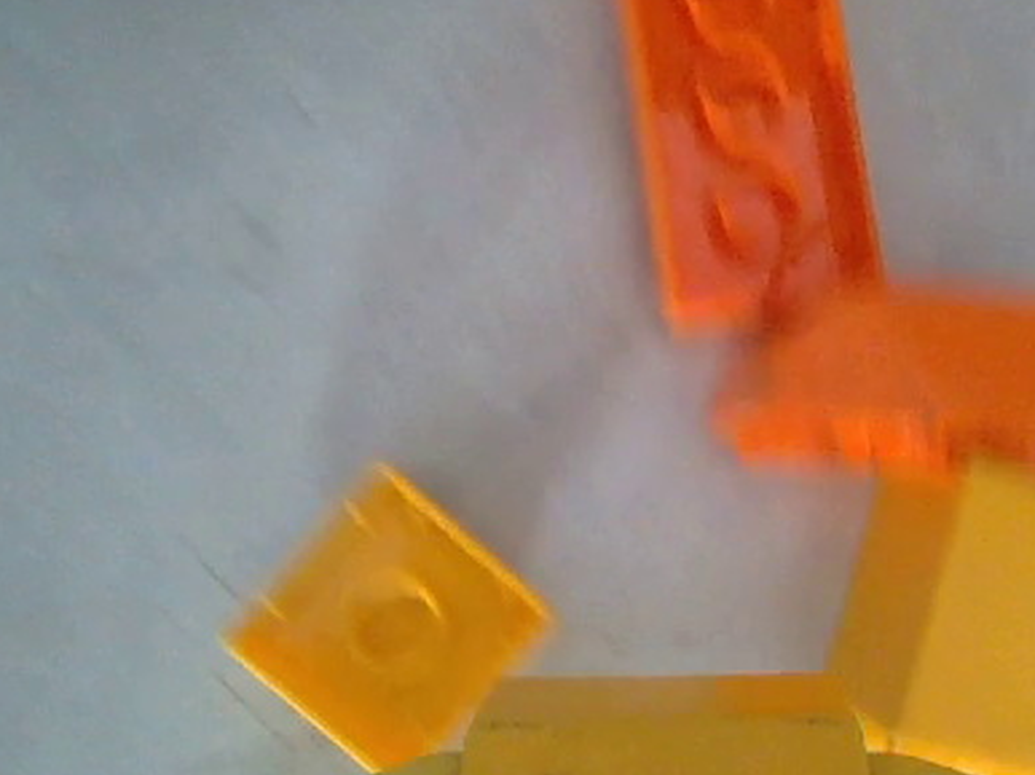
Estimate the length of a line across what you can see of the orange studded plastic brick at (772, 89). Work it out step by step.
Actual size ≈ 3.2 cm
Endpoints: (638, 108), (847, 79)
Size in pixels = √((847 - 638)² + (108 - 79)²) = 211 px
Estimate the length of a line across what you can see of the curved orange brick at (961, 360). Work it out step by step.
Actual size ≈ 2.2 cm
Endpoints: (961, 290), (961, 459)
Size in pixels = 459 - 290 = 169 px
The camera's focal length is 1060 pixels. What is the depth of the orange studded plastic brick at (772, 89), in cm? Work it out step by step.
Depth = focal length × actual size / size in pixels = 1060 × 3.2 / 211 = 16.1 cm
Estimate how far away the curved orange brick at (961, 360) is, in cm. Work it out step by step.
Depth = focal length × actual size / size in pixels = 1060 × 2.2 / 169 = 13.8 cm
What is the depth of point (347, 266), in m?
0.154
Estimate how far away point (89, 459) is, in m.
0.147
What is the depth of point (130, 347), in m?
0.149
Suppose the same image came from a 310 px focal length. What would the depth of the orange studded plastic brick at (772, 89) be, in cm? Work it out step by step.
Depth = focal length × actual size / size in pixels = 310 × 3.2 / 211 = 4.7 cm
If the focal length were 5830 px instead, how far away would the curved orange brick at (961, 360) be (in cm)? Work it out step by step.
Depth = focal length × actual size / size in pixels = 5830 × 2.2 / 169 = 75.9 cm
